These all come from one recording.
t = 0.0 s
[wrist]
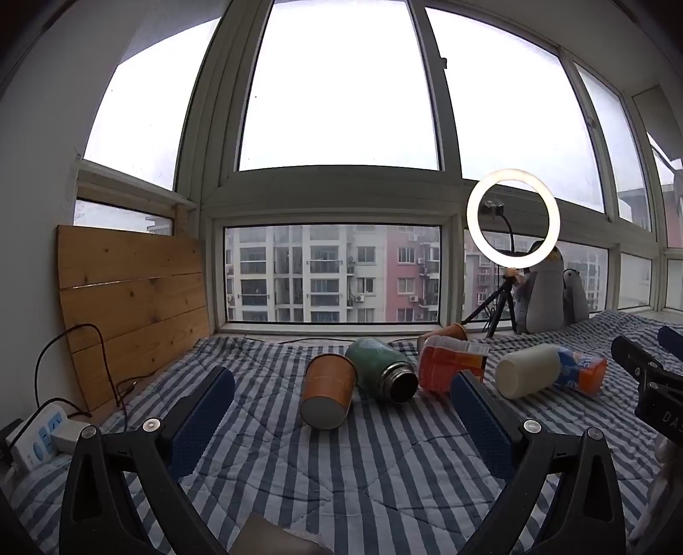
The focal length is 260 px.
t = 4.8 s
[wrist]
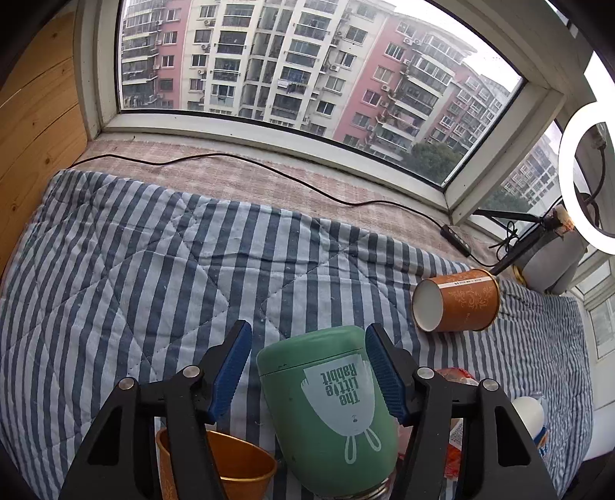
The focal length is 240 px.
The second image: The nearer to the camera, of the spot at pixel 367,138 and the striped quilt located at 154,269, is the striped quilt located at 154,269.
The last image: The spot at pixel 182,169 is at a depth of 26.1 centimeters.
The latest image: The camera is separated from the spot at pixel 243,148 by 30.7 centimeters.
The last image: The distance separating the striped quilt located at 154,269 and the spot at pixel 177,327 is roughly 5.6 centimeters.
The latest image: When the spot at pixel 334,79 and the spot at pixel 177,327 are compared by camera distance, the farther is the spot at pixel 334,79.
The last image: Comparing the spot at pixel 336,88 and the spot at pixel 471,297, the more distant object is the spot at pixel 336,88.
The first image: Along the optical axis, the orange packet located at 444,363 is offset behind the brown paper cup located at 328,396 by 6.5 centimeters.
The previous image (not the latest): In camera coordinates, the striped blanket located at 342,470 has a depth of 20.8 centimeters.
